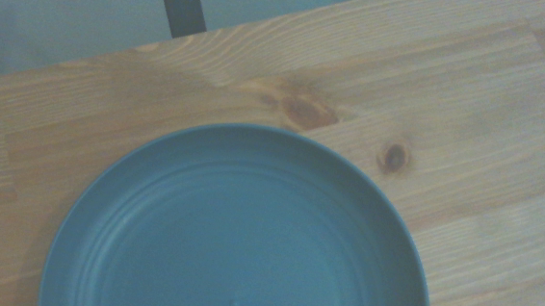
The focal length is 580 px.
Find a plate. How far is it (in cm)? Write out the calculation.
Position in the image: (232, 295)
Endpoints: (39, 287), (427, 287)
Size in the image = 427 - 39 = 388 px
Physical size ≈ 19.9 cm
Distance from the camera = focal length × physical size / size in the image = 580 × 19.9 / 388 = 29.7 cm
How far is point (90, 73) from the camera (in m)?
0.372
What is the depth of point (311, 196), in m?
0.336
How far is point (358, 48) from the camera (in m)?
0.387
